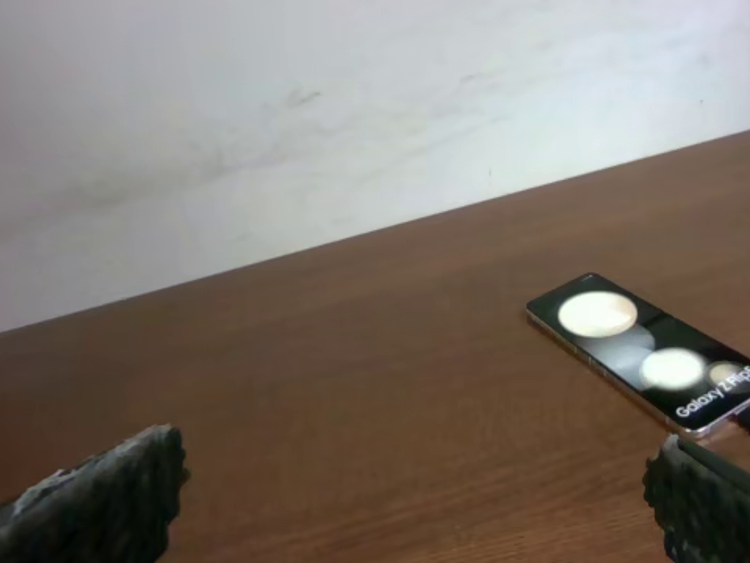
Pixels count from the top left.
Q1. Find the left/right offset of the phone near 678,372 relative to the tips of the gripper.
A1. 15.6 centimeters right

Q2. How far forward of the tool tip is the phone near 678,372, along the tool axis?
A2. 18.7 centimeters

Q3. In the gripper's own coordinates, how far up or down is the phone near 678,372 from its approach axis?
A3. 11.7 centimeters down

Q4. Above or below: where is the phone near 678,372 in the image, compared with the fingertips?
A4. above

